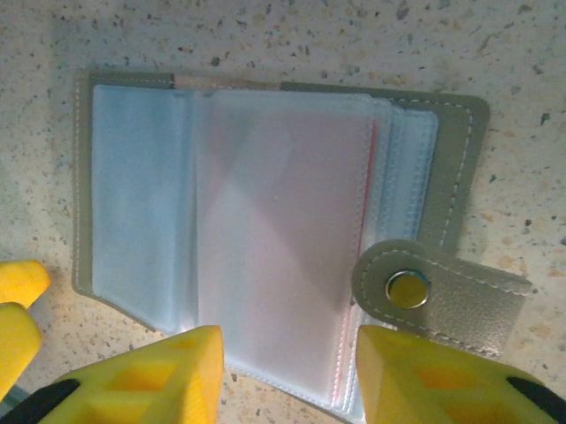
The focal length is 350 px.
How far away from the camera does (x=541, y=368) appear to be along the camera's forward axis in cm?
8.8

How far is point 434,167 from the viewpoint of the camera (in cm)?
9.1

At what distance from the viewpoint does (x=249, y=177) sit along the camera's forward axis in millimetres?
106

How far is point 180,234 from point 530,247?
10.8 centimetres

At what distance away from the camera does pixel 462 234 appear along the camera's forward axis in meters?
0.091

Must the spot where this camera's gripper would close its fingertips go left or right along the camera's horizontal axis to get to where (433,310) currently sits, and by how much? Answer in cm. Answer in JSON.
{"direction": "right", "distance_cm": 3.5}

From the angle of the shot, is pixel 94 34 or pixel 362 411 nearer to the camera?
pixel 362 411

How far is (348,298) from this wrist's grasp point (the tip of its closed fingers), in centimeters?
2.1

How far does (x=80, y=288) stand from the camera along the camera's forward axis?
18.1 cm

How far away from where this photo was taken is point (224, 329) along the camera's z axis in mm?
123

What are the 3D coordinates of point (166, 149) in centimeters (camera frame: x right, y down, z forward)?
(-4.3, -2.4, 12.5)

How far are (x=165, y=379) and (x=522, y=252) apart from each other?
8.8cm

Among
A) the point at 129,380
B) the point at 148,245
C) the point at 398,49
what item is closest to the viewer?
the point at 129,380

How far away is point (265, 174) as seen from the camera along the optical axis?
10.4 cm

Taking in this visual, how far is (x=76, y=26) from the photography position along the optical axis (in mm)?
152

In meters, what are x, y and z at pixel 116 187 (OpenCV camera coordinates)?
(-0.072, -0.012, 0.147)

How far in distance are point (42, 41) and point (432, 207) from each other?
19.1cm

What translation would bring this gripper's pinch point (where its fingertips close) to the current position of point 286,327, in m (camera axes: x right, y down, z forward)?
(-0.001, 0.001, 0.017)

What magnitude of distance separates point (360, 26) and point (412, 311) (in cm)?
7.8

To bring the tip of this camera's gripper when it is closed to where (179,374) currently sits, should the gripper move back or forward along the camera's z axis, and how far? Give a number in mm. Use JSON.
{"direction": "back", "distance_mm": 27}

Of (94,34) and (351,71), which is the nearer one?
(351,71)

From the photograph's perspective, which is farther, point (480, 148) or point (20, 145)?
point (20, 145)

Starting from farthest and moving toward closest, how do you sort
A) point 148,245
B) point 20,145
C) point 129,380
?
point 20,145
point 148,245
point 129,380

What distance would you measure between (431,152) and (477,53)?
2.6cm

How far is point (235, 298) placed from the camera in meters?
0.118

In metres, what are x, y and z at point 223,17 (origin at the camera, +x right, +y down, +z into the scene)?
(-0.021, -0.067, 0.116)

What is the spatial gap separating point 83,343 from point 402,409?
18.6 cm
